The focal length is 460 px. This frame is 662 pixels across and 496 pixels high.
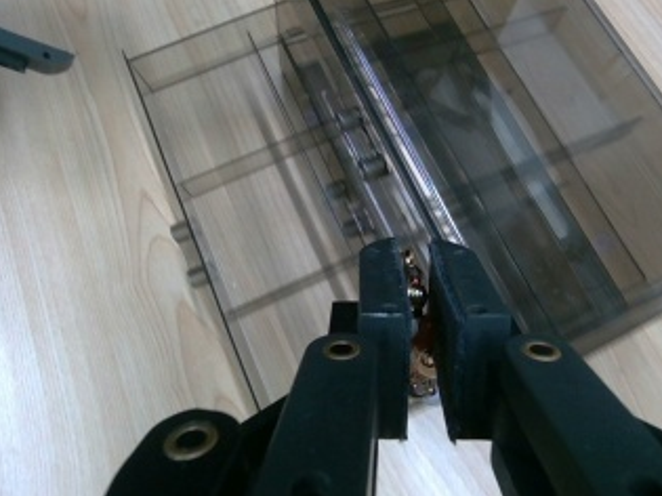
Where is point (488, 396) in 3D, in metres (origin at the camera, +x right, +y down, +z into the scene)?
(0.027, 0.025, 0.076)

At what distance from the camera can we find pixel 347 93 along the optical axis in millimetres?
205

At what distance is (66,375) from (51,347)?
0.017m

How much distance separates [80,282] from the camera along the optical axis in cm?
26.4

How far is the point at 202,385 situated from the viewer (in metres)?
0.248

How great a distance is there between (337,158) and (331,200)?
2.8 centimetres

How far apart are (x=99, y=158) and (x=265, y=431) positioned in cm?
27.0

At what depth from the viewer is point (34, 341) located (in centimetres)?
25.4

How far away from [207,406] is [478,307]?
0.669 feet

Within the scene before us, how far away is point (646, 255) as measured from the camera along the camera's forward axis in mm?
234

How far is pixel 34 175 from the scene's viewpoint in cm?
28.5

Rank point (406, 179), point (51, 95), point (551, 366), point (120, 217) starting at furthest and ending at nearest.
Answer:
point (51, 95) → point (120, 217) → point (406, 179) → point (551, 366)

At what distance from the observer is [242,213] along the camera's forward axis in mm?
279

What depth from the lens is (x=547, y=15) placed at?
0.236 metres

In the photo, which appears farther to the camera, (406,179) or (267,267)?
(267,267)

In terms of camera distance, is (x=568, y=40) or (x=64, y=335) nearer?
(x=568, y=40)

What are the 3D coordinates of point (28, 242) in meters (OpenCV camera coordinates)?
(-0.169, -0.003, 0.272)
